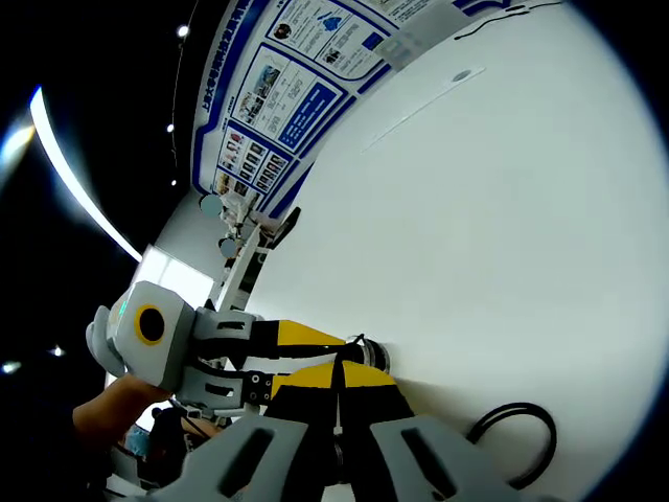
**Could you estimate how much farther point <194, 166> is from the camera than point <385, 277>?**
298.1 cm

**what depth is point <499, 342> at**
8.0 cm

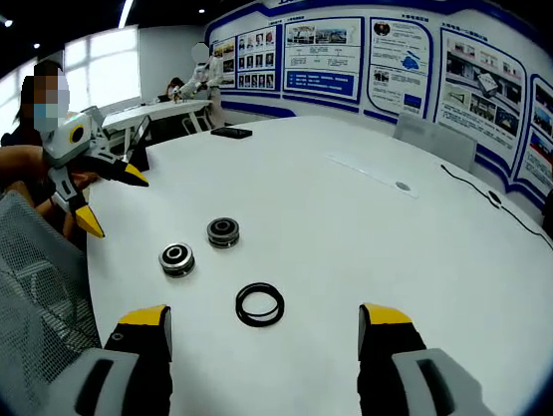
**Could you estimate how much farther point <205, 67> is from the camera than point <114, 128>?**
58.1 cm

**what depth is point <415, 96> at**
149.7 cm

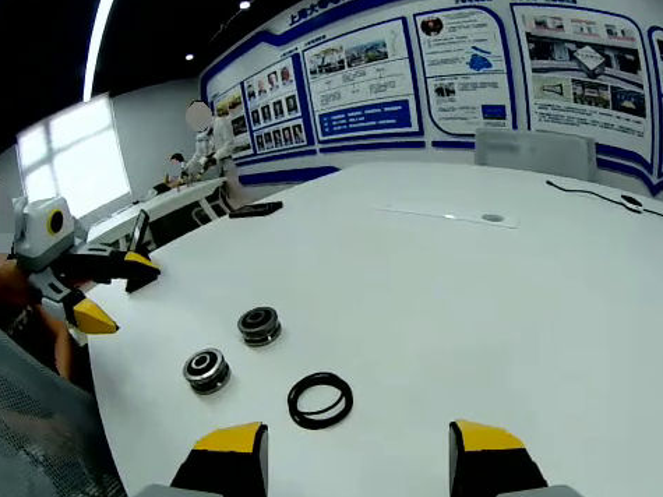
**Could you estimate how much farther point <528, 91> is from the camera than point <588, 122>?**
21.8 cm

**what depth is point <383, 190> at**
74.4 cm

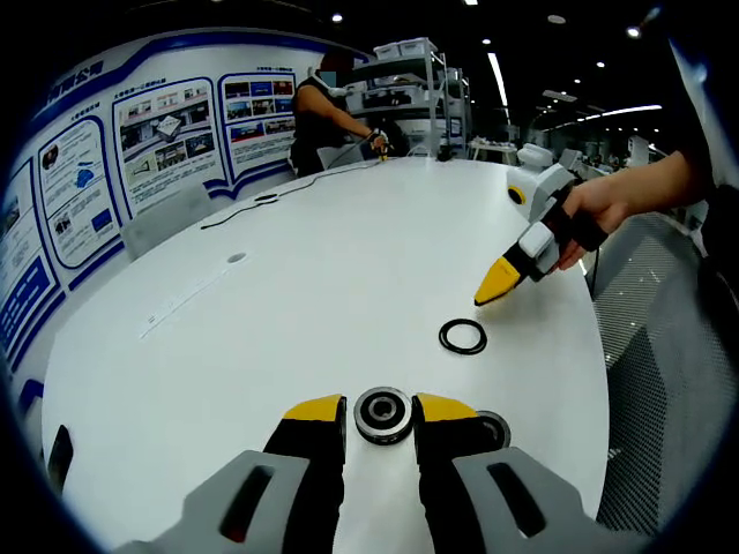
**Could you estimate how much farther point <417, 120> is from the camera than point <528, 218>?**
258.8 cm

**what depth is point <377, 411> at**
15.4 cm

